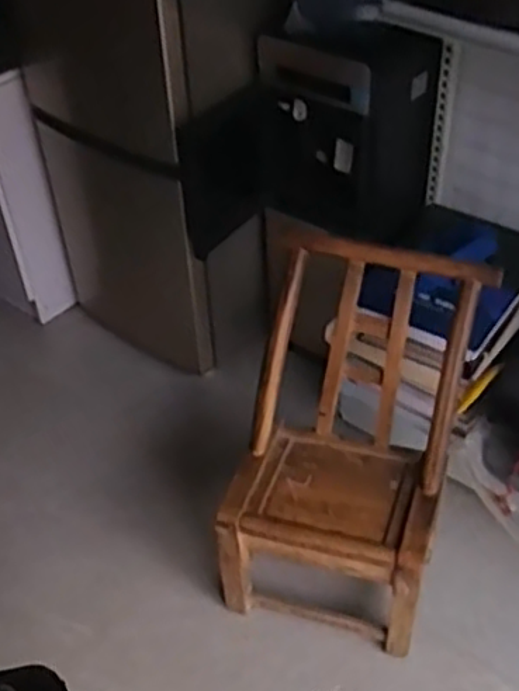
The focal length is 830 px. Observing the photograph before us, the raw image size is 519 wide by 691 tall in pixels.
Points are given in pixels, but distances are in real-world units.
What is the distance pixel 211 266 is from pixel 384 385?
2.114ft

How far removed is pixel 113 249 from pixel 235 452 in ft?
2.287

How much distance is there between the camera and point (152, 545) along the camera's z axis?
188.2cm

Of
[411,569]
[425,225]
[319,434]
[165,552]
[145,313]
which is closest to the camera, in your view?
[411,569]

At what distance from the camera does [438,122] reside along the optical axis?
6.257 feet

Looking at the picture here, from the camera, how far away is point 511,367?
176.0cm

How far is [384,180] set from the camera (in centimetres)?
202.1

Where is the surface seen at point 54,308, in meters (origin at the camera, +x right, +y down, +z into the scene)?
(-0.608, -0.105, 2.494)

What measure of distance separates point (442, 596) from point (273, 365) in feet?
2.087

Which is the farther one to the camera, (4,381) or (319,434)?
(4,381)

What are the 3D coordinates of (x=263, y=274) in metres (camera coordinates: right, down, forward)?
(0.011, -0.179, 2.170)

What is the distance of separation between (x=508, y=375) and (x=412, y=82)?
2.132 ft

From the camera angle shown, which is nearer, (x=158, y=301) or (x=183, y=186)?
(x=183, y=186)

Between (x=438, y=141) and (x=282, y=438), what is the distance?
79.5cm

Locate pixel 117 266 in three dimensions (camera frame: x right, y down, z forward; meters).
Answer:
(-0.391, -0.214, 2.329)

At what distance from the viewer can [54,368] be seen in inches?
92.47

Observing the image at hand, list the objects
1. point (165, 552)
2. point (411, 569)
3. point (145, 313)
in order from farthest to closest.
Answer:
1. point (145, 313)
2. point (165, 552)
3. point (411, 569)

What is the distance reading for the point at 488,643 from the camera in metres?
1.658

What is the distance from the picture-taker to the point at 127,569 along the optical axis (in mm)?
1847

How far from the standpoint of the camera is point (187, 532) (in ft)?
6.180

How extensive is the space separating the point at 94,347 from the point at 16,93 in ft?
2.337

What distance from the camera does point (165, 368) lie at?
2.324 meters

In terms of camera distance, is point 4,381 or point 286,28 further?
point 4,381
